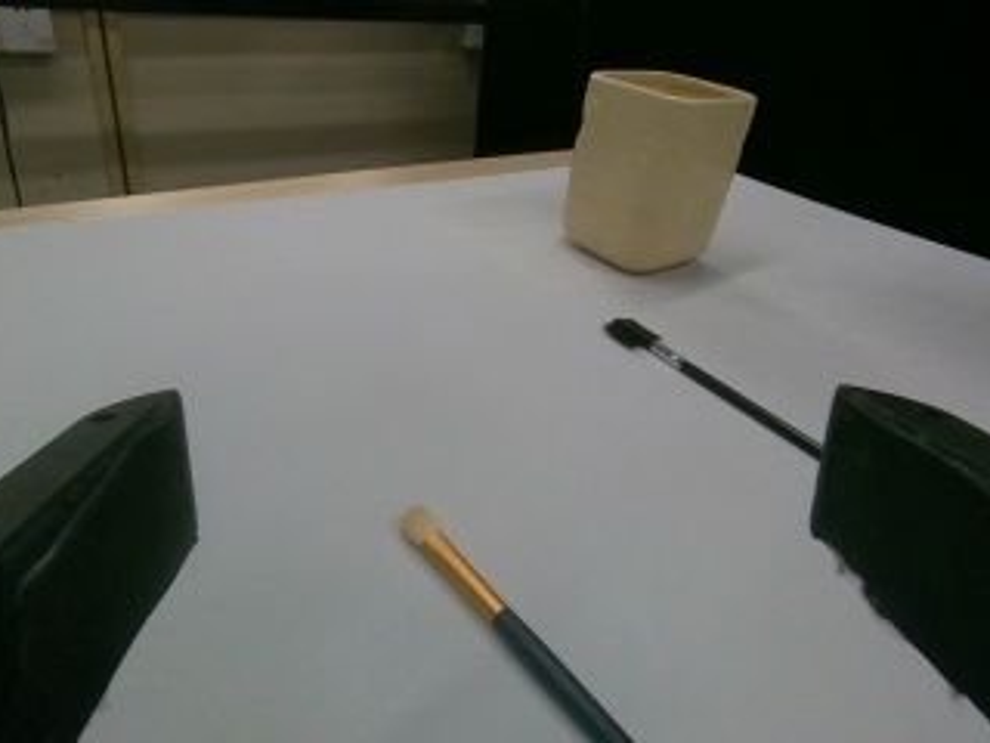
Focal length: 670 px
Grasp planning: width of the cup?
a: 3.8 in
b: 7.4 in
a
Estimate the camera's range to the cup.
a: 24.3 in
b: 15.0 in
b
